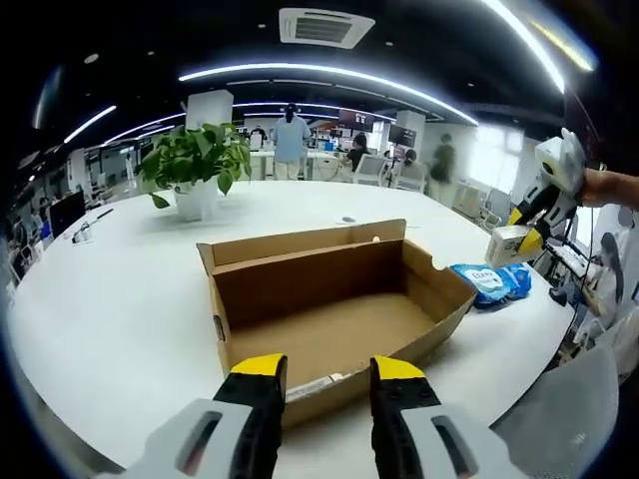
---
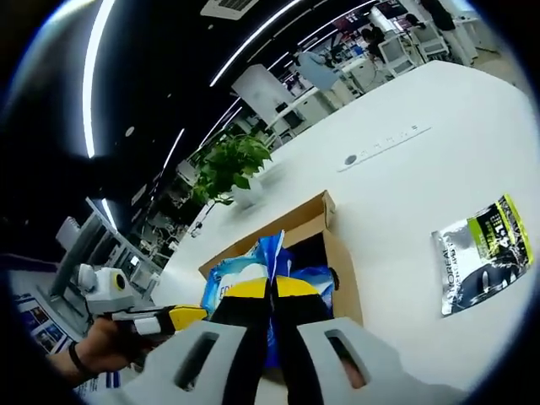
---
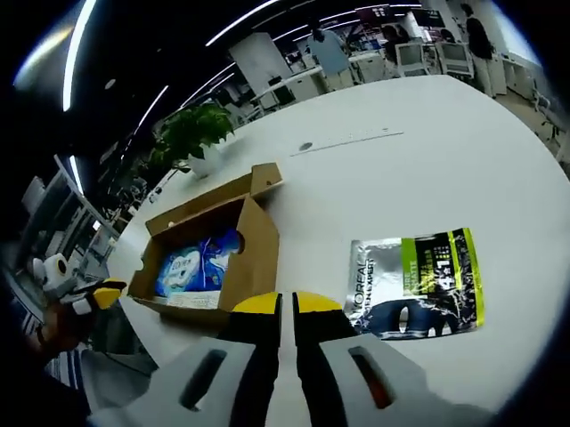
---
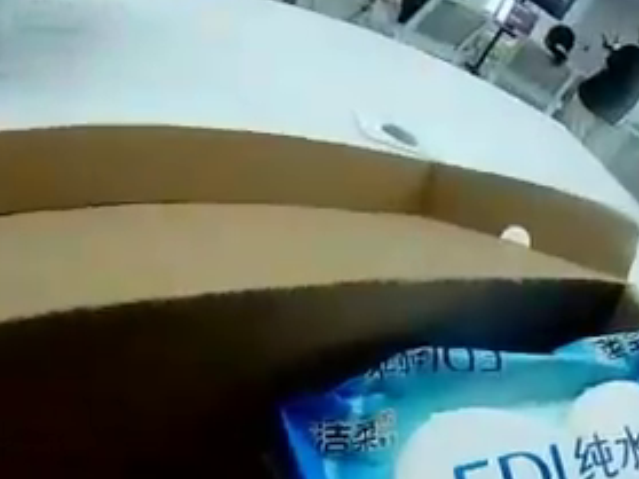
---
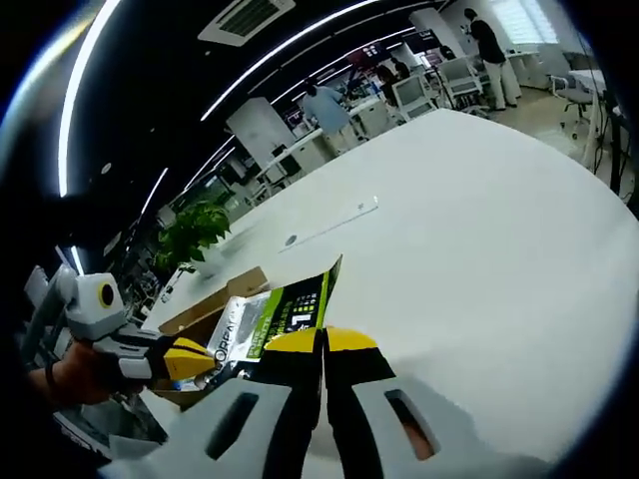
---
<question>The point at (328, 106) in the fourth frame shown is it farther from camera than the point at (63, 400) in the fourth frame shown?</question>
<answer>yes</answer>
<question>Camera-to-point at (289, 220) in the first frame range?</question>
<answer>Its depth is about 0.58 m.</answer>
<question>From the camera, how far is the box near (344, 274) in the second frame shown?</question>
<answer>Looks like 0.19 m.</answer>
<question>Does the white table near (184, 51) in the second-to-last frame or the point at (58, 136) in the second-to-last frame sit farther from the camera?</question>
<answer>I think the white table near (184, 51) in the second-to-last frame.</answer>
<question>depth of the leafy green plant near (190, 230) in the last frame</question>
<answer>That's 0.69 m.</answer>
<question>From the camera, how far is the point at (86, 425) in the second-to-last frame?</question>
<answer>That's 0.10 m.</answer>
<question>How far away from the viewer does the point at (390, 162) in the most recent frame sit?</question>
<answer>The depth is 0.58 m.</answer>
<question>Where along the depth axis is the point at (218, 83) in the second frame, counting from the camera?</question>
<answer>It's about 4.25 m away.</answer>
